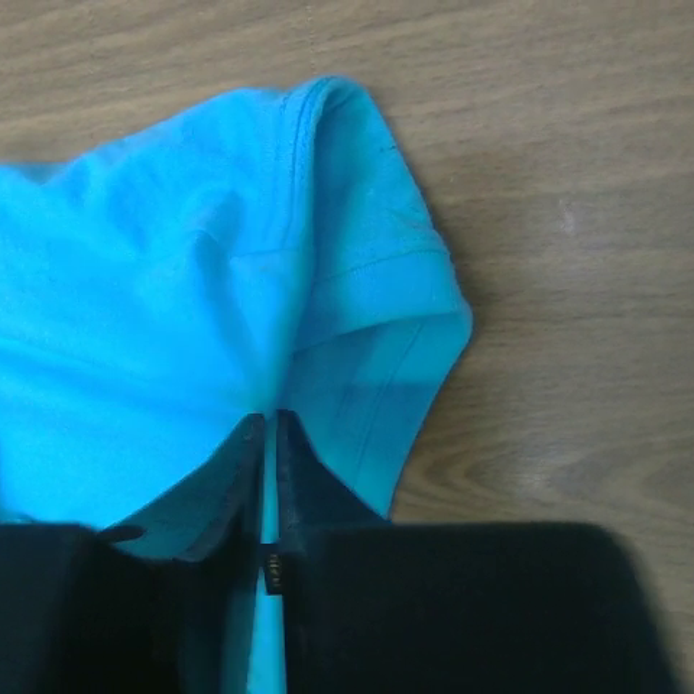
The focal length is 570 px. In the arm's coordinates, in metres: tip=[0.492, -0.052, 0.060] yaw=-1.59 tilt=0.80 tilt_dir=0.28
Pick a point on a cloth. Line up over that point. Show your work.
Cloth: pixel (51, 333)
Going straight down, the gripper lands at: (301, 402)
Offset right in the image: about -0.078 m
Offset up in the image: about 0.021 m
Image right, in the arm's axes = (cos(yaw), sin(yaw)) = (cos(-1.59), sin(-1.59)) = (-0.019, -1.000)
Image up, in the arm's axes = (-sin(yaw), cos(yaw)) = (1.000, -0.019)
Move = offset right * image right + offset up * image up = -0.078 * (-0.019, -1.000) + 0.021 * (1.000, -0.019) = (0.022, 0.078) m
Goal = tip + move = (0.492, -0.052) + (0.022, 0.078) = (0.514, 0.026) m
Distance to move = sqrt(0.022^2 + 0.078^2) = 0.081 m
Lined up before moving (within 0.02 m)? 0.081 >= 0.02, so no
